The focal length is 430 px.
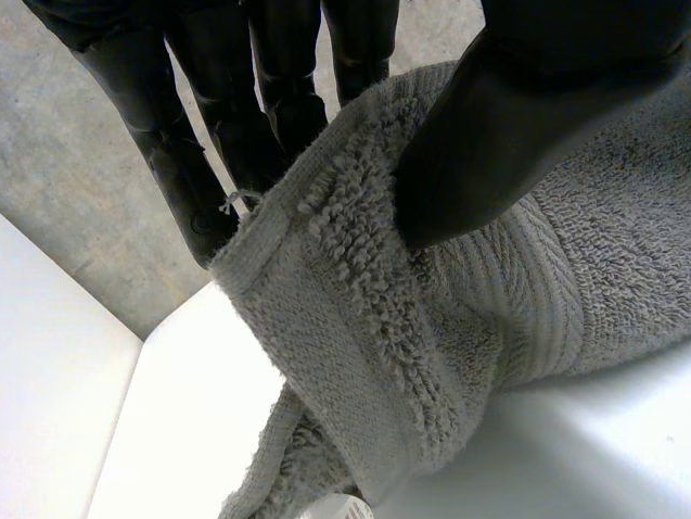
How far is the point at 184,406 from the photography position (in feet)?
1.46

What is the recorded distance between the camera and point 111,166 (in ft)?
1.97

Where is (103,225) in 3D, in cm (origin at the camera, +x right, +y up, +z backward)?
(-35.2, 5.0, -61.6)

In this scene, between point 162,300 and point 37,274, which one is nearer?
point 37,274

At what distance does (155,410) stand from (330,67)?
1.758 feet

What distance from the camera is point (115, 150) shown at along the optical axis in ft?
1.96

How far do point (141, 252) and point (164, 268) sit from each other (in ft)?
0.13

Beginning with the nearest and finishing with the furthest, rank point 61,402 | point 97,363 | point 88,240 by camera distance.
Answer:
point 61,402, point 97,363, point 88,240

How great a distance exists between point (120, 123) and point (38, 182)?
0.14m

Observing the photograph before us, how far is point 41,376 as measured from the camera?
441 mm

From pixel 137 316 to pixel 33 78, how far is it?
35.1 centimetres

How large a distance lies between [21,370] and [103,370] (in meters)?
0.11

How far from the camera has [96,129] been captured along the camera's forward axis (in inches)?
23.00

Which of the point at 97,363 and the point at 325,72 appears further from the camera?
the point at 325,72

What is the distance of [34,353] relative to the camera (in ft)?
1.49

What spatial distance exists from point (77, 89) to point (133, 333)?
353mm

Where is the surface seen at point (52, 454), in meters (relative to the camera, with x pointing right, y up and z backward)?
(-0.273, -0.182, -0.393)

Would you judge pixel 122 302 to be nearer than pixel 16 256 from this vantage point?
No

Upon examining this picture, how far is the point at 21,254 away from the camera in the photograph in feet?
1.79

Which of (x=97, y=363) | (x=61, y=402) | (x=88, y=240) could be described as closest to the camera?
(x=61, y=402)

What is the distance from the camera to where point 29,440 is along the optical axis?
0.38 m

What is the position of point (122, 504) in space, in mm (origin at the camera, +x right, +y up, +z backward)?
(-197, -216, -370)

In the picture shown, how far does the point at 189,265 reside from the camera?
2.185 ft
